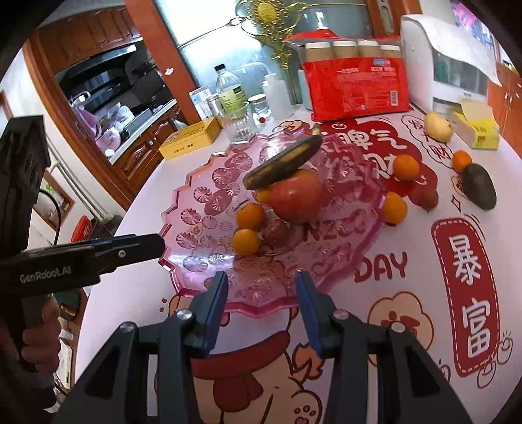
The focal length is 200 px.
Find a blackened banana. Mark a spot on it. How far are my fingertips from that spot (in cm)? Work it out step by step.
Where the fingertips would meet: at (263, 279), depth ≈ 12.9 cm
Blackened banana: at (284, 161), depth ≈ 22.0 cm
Forward = object depth - fingertip depth = 22.0 - 12.9 = 9.1 cm
Right of the fingertips ≈ 2.5 cm
Down from the fingertips ≈ -10.9 cm
Straight-line distance = √(forward² + right² + down²) = √(9.1² + 2.5² + (-10.9)²) = 14.4 cm
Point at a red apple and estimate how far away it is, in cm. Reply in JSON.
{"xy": [295, 199], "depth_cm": 21.8}
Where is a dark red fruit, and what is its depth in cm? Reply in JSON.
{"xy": [274, 232], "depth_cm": 23.3}
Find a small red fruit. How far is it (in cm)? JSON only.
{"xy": [427, 198], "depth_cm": 19.3}
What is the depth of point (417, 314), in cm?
14.4
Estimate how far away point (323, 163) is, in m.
0.26
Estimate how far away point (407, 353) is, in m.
0.05
